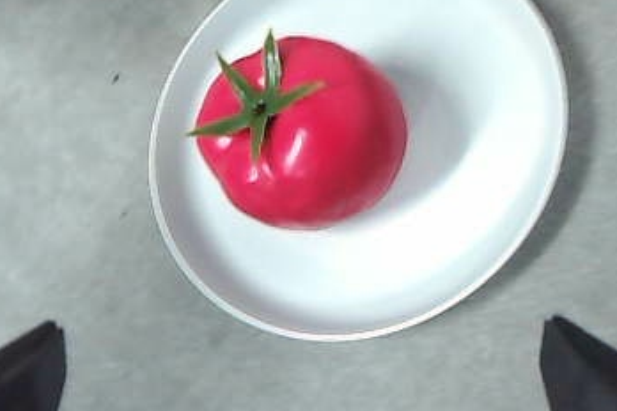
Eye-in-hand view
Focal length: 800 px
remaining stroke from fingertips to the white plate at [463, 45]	24 cm.
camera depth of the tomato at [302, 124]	29 cm.
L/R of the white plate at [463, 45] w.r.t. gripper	Right.
